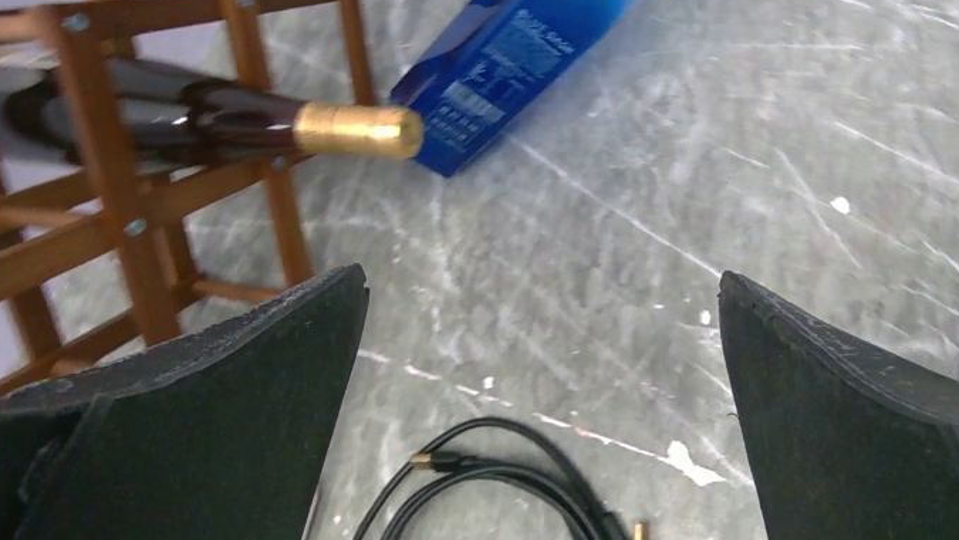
If the wine bottle at x=201, y=120 slides right in the image, does the sideways gap between it and the gold cap at x=377, y=131 get smaller?
a: no
b: yes
b
If some code reports x(the gold cap at x=377, y=131) < x(the wine bottle at x=201, y=120) for this photo, which way across the image, left or right, does its x-axis run?
a: right
b: left
b
Moving the wine rack at x=134, y=229 the greatest distance sideways to touch a side border, which border, left or right, would it touch?
a: right
b: left
a
To make the centring error on the wine rack at x=134, y=229 worse, should the camera be rotated left or right?
a: left
b: right
b
